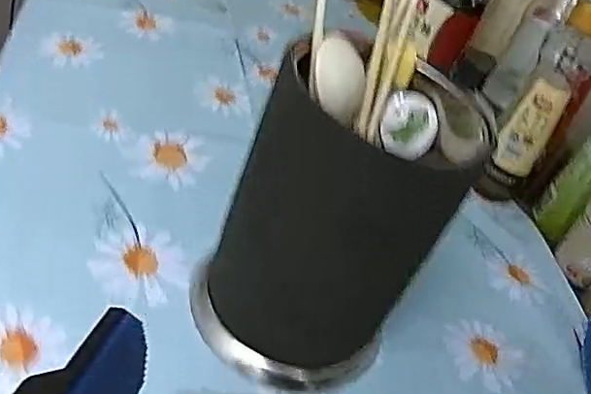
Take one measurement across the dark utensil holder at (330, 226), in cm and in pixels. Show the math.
Real span ≈ 9.6 cm
Edges: (238, 181), (409, 281)
Span in the image = √((409 − 238)² + (281 − 181)²) = 198 px
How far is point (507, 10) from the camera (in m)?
0.607
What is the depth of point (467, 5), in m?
0.653
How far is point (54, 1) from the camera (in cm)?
52.4
